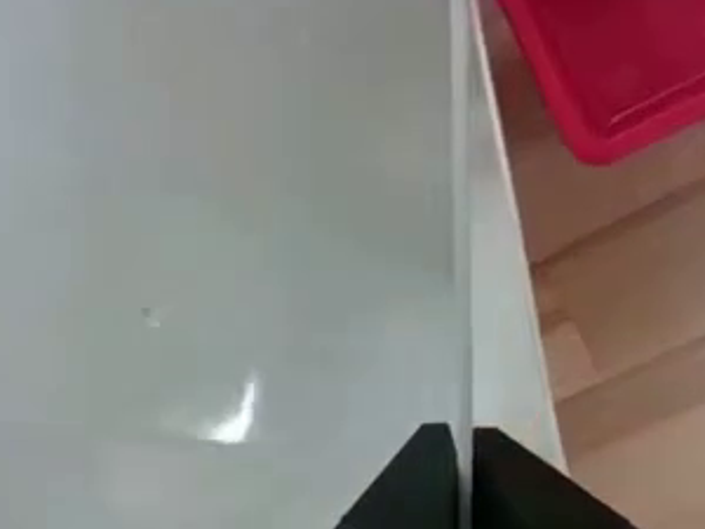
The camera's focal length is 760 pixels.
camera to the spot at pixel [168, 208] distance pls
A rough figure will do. 24 cm
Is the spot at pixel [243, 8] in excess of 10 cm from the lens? yes
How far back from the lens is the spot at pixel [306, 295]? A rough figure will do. 23 cm
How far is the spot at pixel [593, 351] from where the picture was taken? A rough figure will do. 27 cm
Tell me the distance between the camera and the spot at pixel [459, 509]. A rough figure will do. 8 cm
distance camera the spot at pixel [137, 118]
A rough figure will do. 24 cm
